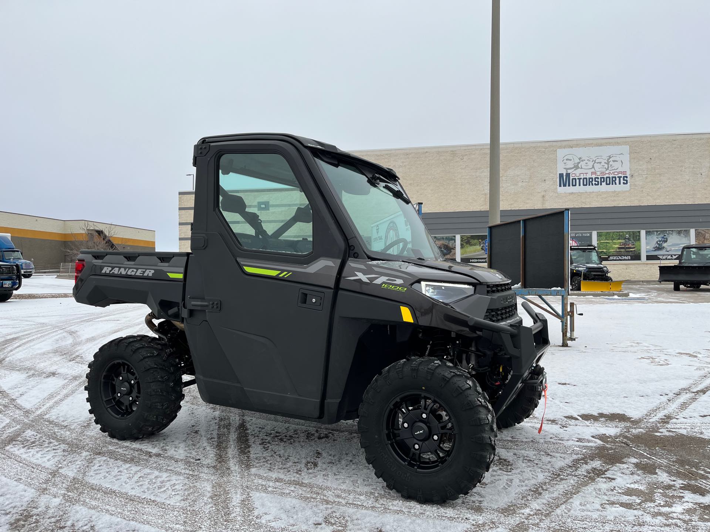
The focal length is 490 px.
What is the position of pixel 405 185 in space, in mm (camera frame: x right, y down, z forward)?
(3287, -5223, 31969)

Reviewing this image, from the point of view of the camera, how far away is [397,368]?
307 cm

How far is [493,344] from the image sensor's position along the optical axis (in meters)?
3.33

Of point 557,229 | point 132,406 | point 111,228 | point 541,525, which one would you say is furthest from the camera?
point 111,228

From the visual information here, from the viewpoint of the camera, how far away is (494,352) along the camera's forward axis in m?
3.34

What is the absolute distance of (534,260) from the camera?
8.63 meters

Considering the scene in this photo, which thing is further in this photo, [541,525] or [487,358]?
[487,358]

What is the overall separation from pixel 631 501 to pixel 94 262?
454cm

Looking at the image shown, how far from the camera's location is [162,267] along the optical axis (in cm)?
399

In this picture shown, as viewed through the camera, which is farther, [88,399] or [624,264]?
[624,264]

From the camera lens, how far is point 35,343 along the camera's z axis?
8.92m

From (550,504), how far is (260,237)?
2.55 m

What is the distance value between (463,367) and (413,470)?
2.74 ft

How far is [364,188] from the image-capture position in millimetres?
3795

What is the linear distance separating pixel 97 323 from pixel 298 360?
1036cm

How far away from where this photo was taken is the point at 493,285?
131 inches

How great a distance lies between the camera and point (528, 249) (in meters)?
8.76

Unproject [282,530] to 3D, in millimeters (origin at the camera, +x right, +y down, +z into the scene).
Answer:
(-394, 1443, 2693)

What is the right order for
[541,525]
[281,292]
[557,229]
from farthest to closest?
1. [557,229]
2. [281,292]
3. [541,525]

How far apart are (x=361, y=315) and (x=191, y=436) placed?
2089 mm

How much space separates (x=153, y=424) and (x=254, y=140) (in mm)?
2334

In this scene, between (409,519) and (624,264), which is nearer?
(409,519)

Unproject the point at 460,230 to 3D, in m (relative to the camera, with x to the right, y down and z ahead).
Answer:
(6.76, -2.28, 31.55)
